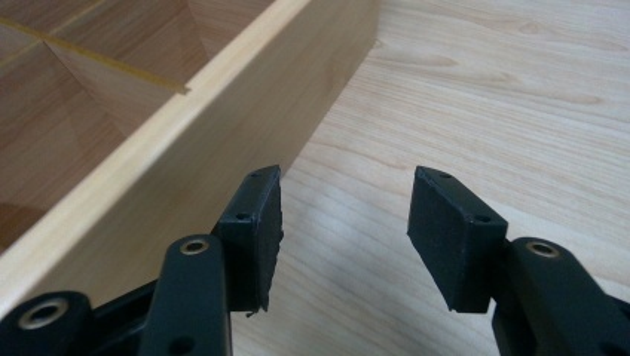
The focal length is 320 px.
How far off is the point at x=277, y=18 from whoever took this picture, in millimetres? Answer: Close to 119 mm.
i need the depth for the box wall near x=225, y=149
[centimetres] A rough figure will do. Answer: It's 11 cm away.
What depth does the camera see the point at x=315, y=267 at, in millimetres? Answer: 142 mm.
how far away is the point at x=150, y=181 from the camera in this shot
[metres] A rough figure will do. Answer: It's 0.09 m away.
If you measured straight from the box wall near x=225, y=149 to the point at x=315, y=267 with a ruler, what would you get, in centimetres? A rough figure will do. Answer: Looks like 7 cm.
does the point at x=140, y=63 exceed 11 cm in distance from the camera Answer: Yep
